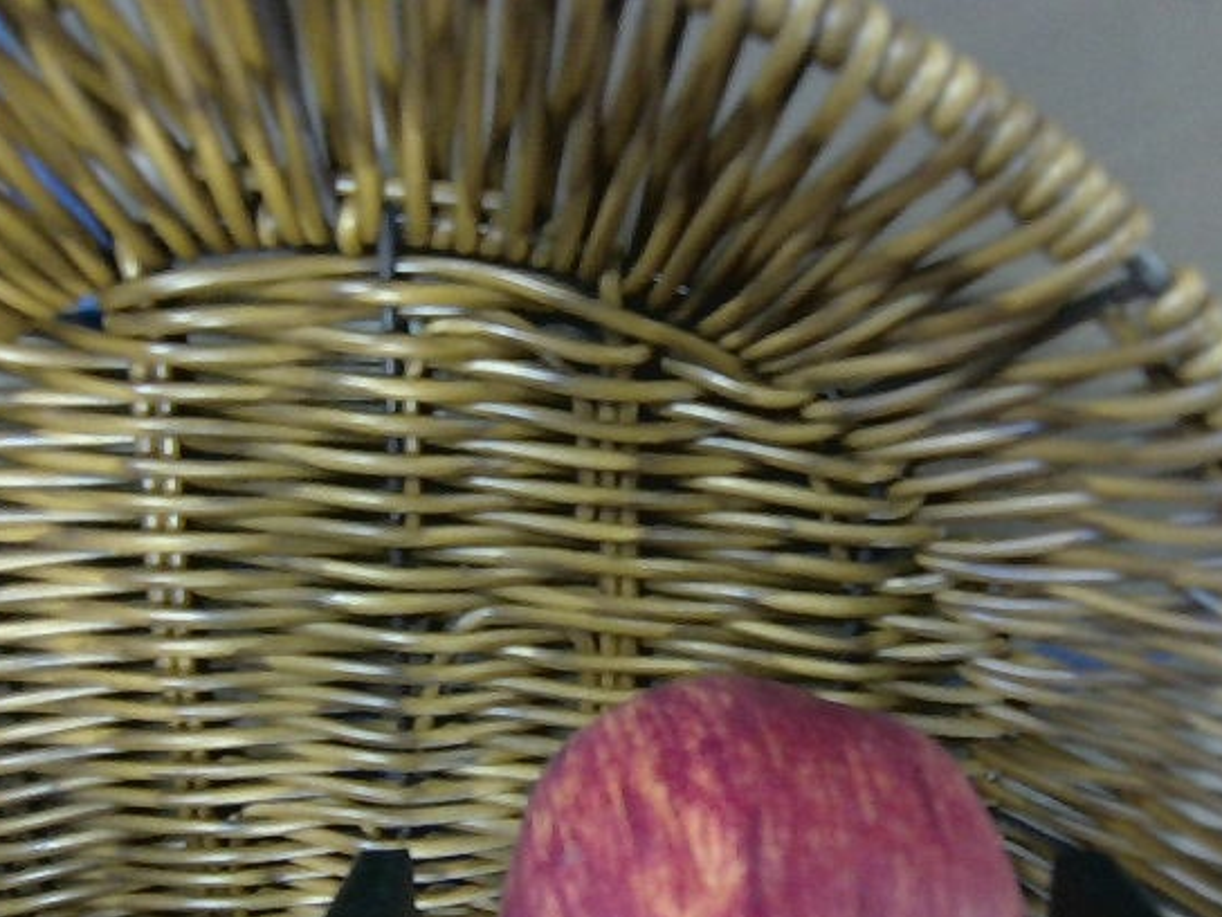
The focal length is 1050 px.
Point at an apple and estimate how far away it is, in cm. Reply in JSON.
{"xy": [764, 895], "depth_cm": 10.1}
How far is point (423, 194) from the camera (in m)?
0.155
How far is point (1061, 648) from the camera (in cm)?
17.5
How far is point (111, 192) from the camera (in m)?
0.149
